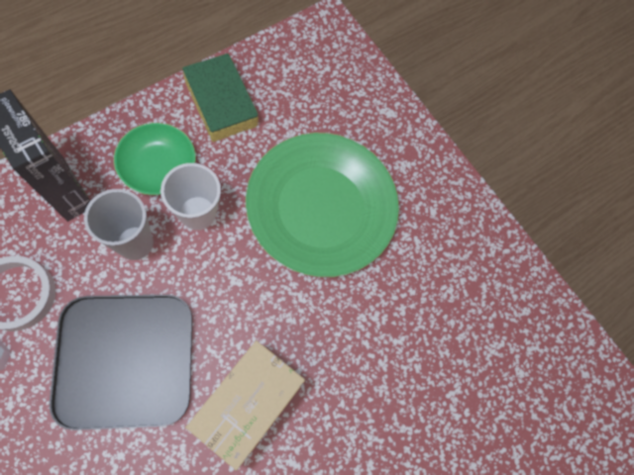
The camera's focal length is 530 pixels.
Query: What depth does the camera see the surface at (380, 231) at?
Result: 29.2 inches.
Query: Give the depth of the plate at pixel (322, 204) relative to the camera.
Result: 29.8 inches.
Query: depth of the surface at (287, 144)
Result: 29.9 inches.
